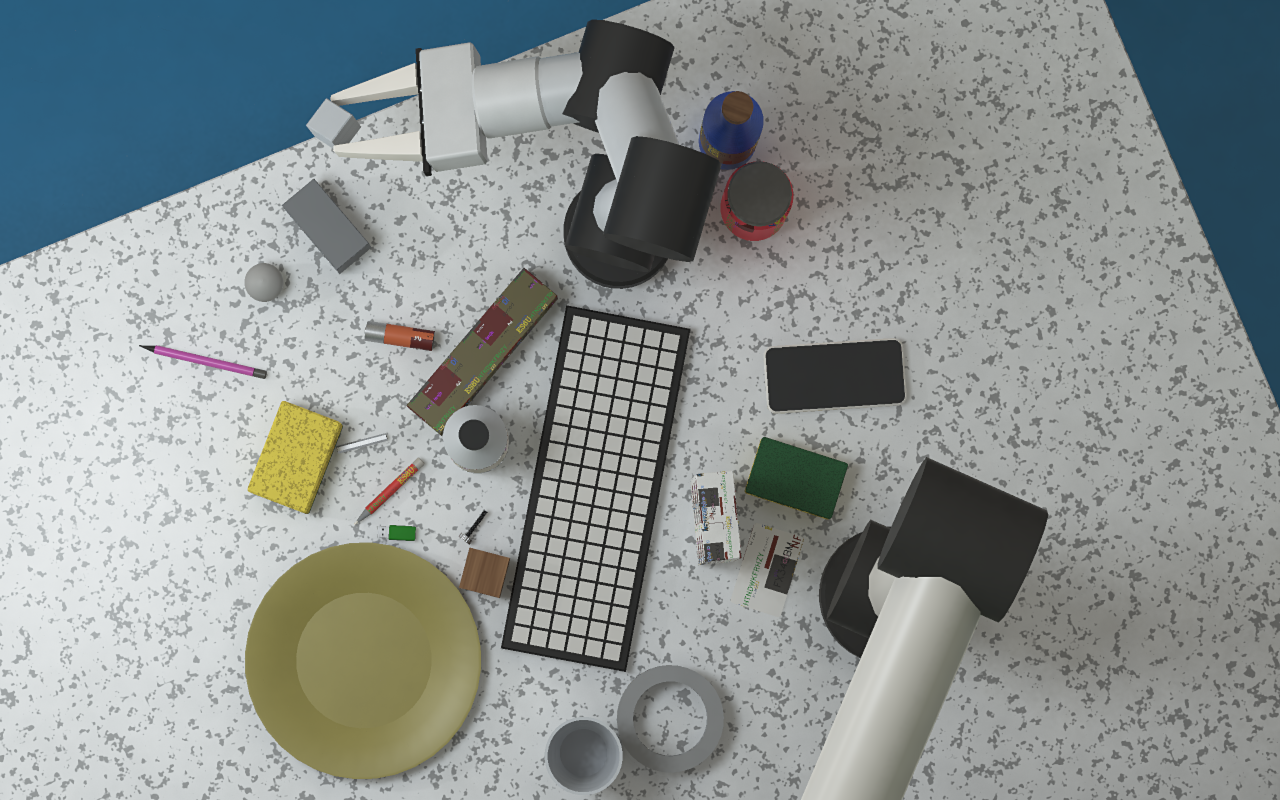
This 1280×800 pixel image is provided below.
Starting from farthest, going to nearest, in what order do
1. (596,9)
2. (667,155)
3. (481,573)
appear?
1. (596,9)
2. (481,573)
3. (667,155)

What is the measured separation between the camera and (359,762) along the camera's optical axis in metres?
3.444

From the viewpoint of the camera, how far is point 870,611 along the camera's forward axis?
326.4 cm

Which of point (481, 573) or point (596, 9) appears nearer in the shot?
point (481, 573)

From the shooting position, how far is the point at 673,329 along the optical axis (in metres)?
3.481

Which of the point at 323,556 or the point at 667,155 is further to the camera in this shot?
the point at 323,556

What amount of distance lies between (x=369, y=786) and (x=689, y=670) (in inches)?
13.68

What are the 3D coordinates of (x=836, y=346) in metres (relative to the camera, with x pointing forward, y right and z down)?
(3.489, 0.202, -0.055)

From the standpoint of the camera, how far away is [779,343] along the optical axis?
11.470 feet

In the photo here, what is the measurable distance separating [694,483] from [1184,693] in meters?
0.560

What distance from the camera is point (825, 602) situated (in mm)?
3443

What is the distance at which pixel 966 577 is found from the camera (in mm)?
2917

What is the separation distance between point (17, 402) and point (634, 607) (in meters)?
0.667

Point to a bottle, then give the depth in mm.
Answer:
[476, 439], 3344 mm

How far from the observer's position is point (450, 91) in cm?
326.9

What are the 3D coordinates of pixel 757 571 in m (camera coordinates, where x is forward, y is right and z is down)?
(3.479, 0.121, 0.176)

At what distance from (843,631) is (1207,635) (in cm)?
37.9

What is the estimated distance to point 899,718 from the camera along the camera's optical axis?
9.642 ft
